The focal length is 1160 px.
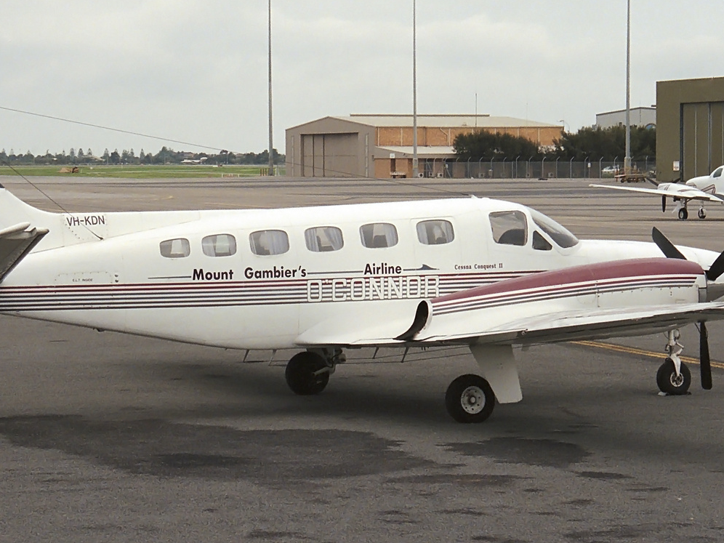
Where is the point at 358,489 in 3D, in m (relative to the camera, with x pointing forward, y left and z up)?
(10.27, 0.03, -1.93)

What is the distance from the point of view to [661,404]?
14398mm

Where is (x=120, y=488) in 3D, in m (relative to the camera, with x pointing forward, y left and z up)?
(10.14, 2.14, -1.92)

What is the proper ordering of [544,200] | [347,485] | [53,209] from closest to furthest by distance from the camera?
1. [347,485]
2. [53,209]
3. [544,200]

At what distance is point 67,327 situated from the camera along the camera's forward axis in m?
21.2

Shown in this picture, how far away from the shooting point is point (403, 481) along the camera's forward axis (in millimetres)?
10565

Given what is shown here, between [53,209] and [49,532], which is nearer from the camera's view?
[49,532]

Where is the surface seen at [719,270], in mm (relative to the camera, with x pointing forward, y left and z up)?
(14472, -4367, 19)

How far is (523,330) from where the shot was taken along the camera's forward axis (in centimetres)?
1249

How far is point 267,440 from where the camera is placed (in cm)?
1222

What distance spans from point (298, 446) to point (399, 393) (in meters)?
3.32

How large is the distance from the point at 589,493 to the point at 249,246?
5.52 meters

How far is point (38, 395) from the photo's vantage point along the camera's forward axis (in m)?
14.6

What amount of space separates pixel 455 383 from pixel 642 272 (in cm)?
266

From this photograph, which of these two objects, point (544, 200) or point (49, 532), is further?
point (544, 200)

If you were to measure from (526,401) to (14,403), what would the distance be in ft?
20.9

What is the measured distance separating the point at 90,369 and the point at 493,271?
6134 mm

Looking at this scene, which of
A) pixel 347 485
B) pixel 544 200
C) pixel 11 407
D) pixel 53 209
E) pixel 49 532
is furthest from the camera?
pixel 544 200

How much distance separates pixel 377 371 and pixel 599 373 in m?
3.14

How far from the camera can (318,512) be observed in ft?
31.2

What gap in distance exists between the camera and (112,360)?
1747cm

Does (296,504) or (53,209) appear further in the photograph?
(53,209)

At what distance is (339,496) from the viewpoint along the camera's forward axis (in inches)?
395
